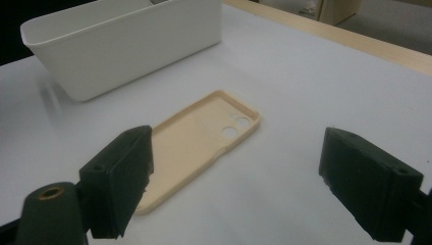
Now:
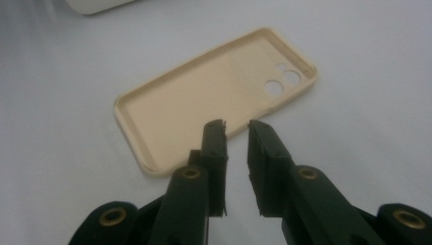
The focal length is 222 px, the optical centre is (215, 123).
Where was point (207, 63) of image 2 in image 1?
[176, 122]
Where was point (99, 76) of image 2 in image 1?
[92, 144]
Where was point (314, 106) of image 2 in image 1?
[261, 141]
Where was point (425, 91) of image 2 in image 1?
[343, 116]
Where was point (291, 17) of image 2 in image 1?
[239, 80]
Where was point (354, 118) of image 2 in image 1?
[293, 145]
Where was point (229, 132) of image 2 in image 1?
[196, 170]
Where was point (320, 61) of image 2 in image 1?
[263, 107]
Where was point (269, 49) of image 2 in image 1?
[223, 105]
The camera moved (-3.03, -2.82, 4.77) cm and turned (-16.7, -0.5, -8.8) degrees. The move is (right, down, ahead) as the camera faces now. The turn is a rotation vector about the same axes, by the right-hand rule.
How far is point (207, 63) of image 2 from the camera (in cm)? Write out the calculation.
Match in image 1: (176, 122)
Lens distortion: small
With the camera's turn undone = (176, 122) rotated by (16.7, 0.5, 8.8) degrees = (182, 49)
Parallax in x = 182 − 207 = -25 px
Pixels from centre = 182 − 215 = -33 px
Depth = (focal length × move right − pixels from centre × move ahead) ÷ parallax = (222 × (-3.03) − (-33) × 4.77) ÷ (-25) = (-672.66 − (-157.41)) ÷ (-25) = -515.25 ÷ (-25) = 20.6 cm
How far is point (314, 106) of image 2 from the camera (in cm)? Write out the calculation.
Match in image 1: (261, 141)
Lens distortion: small
With the camera's turn undone = (261, 141) rotated by (16.7, 0.5, 8.8) degrees = (265, 83)
Parallax in x = 265 − 314 = -49 px
Pixels from centre = 265 − 215 = 50 px
Depth = (focal length × move right − pixels from centre × move ahead) ÷ parallax = (222 × (-3.03) − 50 × 4.77) ÷ (-49) = (-672.66 − 238.5) ÷ (-49) = -911.16 ÷ (-49) = 18.6 cm
